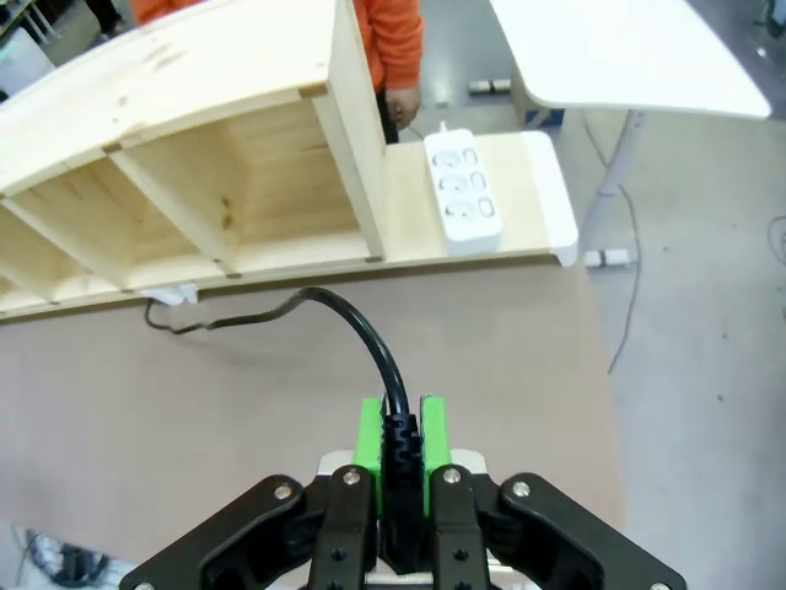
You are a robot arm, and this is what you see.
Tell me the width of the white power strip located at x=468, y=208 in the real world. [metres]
about 0.068 metres
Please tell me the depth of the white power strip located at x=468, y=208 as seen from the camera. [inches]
about 20.5 inches
